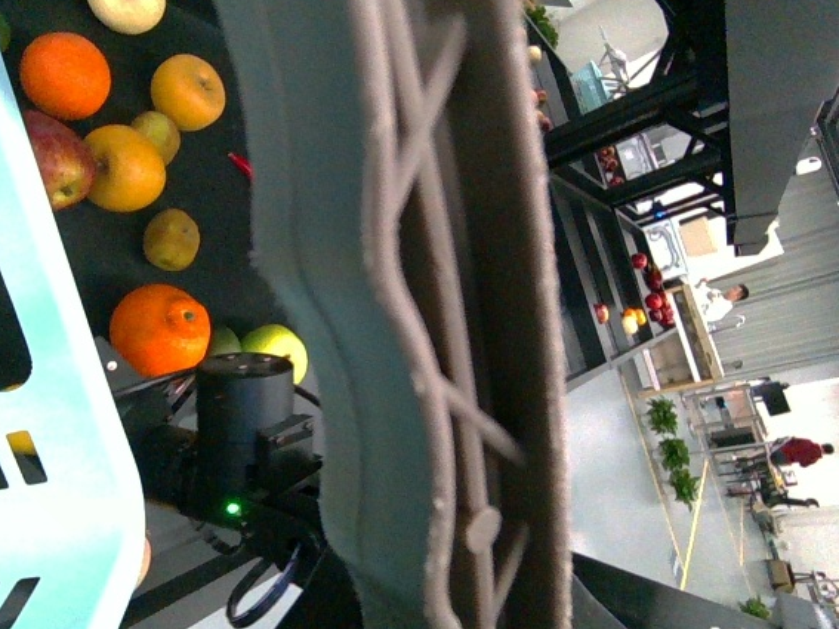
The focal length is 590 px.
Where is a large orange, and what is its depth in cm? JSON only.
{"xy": [64, 70], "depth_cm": 51.3}
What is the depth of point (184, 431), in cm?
35.3
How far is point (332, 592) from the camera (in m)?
0.069
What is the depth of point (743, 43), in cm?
52.9
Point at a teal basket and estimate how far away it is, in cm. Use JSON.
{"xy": [18, 546], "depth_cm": 23.7}
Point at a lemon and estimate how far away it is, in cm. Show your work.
Pixel: (173, 237)
Opposite edges: (171, 209), (171, 270)
Apparent span = 270 − 209 = 61 px
Physical span ≈ 6.2 cm
Depth = focal length × physical span / apparent span = 590 × 6.2 / 61 = 60.0 cm
